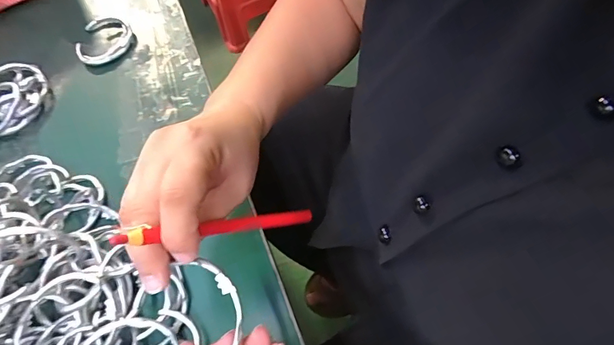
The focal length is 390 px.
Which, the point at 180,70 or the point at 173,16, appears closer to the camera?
the point at 180,70

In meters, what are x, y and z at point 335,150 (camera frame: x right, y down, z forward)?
(0.037, -0.028, 0.496)

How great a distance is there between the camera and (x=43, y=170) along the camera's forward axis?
35.8 cm

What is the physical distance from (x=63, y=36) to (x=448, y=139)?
0.469 metres

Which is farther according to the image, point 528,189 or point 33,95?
point 33,95

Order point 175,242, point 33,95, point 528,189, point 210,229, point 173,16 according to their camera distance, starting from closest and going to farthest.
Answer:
1. point 528,189
2. point 175,242
3. point 210,229
4. point 33,95
5. point 173,16

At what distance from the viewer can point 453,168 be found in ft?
0.630

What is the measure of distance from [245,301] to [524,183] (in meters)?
0.287

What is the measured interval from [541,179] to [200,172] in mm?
163

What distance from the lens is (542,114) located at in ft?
0.551

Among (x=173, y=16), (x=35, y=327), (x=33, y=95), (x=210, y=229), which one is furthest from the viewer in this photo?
(x=173, y=16)

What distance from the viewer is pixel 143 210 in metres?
0.207

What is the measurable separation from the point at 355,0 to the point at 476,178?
232 millimetres

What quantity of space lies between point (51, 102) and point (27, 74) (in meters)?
0.044

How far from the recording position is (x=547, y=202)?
6.55 inches

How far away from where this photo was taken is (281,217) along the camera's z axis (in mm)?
291

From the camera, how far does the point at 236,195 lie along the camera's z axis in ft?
0.821

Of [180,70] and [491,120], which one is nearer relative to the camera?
[491,120]

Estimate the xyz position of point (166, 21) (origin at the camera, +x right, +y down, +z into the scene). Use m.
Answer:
(-0.166, -0.178, 0.456)

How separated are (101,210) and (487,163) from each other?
12.18 inches

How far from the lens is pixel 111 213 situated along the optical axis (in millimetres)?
338

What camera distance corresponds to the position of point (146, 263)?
209mm

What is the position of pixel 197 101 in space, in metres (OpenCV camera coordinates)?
(-0.113, -0.073, 0.396)
